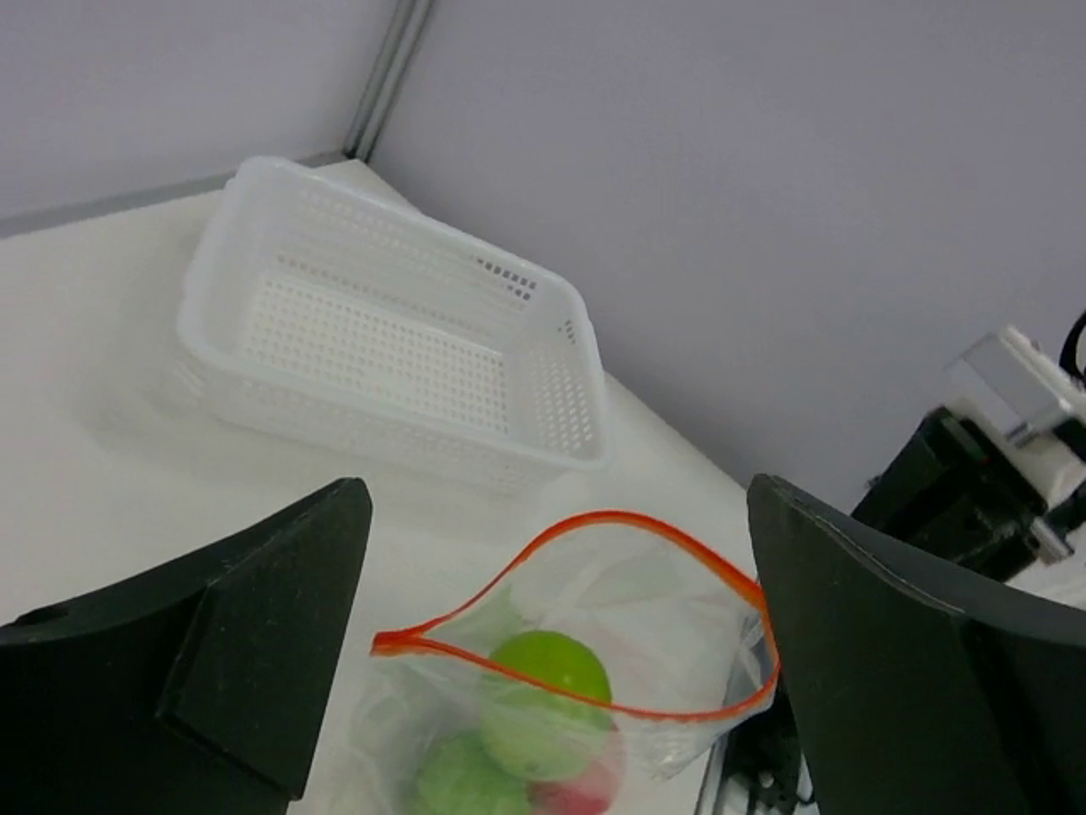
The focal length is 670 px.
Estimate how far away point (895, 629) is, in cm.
8.3
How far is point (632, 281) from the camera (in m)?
0.821
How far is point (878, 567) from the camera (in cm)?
9.5
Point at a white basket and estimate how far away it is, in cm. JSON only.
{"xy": [348, 323], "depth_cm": 64.9}
